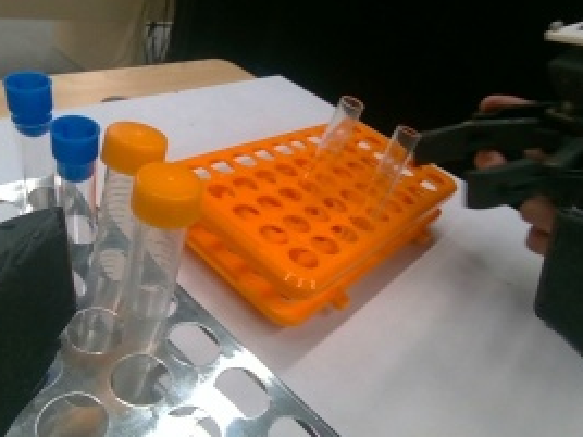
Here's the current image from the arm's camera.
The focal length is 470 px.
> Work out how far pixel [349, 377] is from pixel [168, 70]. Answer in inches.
Approx. 18 in.
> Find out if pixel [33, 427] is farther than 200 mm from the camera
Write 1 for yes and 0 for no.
0
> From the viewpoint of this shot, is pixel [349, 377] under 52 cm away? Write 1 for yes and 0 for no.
1
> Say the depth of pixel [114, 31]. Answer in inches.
Approx. 70 in.
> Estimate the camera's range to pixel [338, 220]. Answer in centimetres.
Approx. 31 cm.
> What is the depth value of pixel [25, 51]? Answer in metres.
Approx. 1.94 m.
